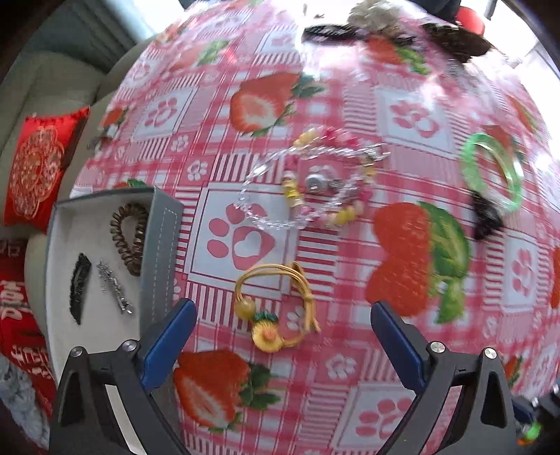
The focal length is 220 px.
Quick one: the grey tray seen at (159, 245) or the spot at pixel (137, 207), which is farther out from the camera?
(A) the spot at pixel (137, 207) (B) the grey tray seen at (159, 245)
A
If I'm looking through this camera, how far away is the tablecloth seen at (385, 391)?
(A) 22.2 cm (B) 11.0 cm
B
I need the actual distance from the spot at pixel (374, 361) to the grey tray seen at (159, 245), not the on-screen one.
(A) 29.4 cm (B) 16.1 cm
B
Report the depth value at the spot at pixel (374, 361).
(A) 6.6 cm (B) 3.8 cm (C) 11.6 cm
C
